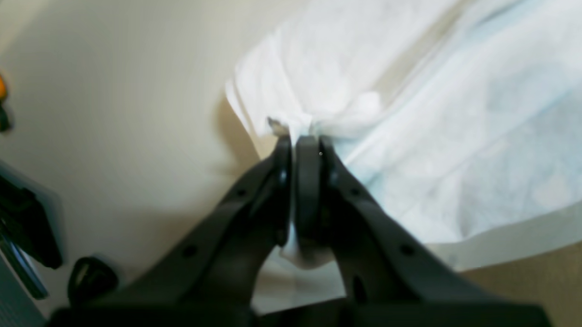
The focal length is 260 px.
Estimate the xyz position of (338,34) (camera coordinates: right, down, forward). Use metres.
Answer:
(0.028, -0.074, 0.148)

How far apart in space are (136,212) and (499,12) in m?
0.343

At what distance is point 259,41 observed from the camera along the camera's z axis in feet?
0.589

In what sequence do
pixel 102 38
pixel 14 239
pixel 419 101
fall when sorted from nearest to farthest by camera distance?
pixel 419 101
pixel 102 38
pixel 14 239

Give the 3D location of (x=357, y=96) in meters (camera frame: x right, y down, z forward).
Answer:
(0.039, -0.039, 0.151)

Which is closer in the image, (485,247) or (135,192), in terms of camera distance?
(485,247)

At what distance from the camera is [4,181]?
352 mm

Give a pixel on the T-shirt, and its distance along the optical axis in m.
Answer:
[421, 110], 0.141 m

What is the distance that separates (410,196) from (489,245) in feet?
0.215

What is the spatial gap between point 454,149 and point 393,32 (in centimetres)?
7.4

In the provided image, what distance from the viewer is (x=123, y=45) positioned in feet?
0.736

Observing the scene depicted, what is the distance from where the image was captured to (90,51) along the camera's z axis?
0.779ft

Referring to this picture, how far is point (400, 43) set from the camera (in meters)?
0.139

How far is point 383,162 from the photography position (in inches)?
5.89

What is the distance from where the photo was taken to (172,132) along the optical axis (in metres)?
0.238

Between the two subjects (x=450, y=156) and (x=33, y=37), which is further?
(x=33, y=37)

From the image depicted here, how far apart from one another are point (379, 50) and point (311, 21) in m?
0.043

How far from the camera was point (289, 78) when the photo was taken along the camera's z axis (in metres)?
0.160
